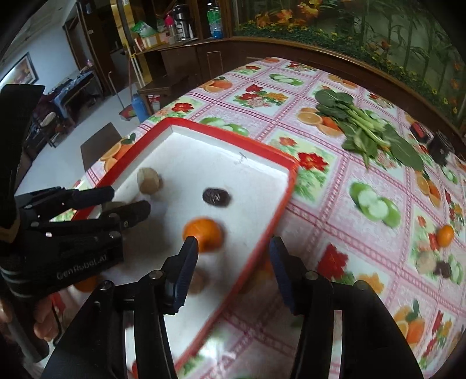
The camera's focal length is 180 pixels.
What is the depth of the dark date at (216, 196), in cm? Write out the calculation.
Physical span ≈ 1.8 cm
Edges: (214, 205), (219, 188)
Apparent span = √((219 - 214)² + (205 - 188)²) = 18 px
Depth = focal length · physical span / apparent span = 180 · 1.8 / 18 = 18.0 cm
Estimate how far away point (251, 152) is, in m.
0.206
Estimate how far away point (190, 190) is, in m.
0.197
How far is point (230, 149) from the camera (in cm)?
22.1
